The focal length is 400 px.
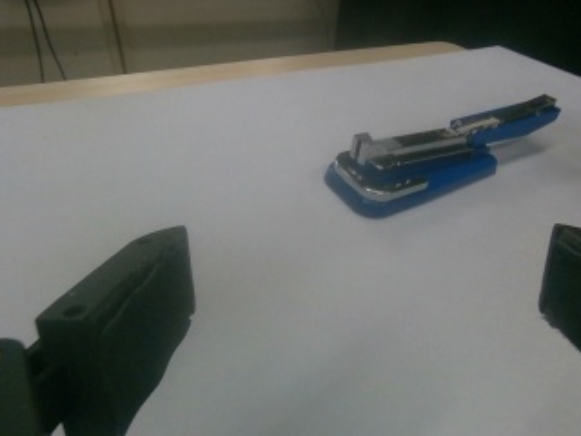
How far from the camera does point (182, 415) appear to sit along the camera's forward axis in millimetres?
149

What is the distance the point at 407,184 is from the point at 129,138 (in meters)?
0.200

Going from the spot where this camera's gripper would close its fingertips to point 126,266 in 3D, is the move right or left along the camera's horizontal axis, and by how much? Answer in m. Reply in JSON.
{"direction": "left", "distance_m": 0.050}

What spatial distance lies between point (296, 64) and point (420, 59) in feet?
0.517

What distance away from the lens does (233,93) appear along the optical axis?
36.9 centimetres

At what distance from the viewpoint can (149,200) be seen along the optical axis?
24.4 cm

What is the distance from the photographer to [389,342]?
0.579 feet

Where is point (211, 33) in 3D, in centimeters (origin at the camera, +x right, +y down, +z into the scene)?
(-28.5, -67.4, 146.7)

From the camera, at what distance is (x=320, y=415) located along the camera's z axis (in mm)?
151

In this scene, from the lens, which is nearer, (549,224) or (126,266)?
(126,266)

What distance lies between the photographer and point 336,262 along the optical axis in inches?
8.40

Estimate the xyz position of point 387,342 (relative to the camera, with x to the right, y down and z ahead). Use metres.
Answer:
(0.045, 0.057, 0.177)

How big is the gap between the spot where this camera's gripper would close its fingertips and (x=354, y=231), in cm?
12.3

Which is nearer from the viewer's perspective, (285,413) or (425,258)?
(285,413)

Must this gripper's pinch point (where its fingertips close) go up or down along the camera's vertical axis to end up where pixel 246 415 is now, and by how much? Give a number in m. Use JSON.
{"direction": "down", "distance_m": 0.067}

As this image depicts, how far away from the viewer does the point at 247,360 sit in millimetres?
167

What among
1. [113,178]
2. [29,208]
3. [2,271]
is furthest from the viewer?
[113,178]

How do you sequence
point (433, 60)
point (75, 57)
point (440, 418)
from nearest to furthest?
1. point (440, 418)
2. point (433, 60)
3. point (75, 57)

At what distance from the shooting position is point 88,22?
1.250 meters

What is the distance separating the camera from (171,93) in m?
0.358

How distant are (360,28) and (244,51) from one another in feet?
1.621

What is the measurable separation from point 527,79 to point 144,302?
0.542m

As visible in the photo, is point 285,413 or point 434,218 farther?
point 434,218

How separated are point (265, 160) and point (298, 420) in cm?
18.2

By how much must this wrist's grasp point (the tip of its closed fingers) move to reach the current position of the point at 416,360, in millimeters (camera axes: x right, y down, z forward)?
(36, 56, 58)

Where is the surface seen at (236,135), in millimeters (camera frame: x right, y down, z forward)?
(-41, -64, 312)

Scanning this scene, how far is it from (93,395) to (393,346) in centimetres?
13.8
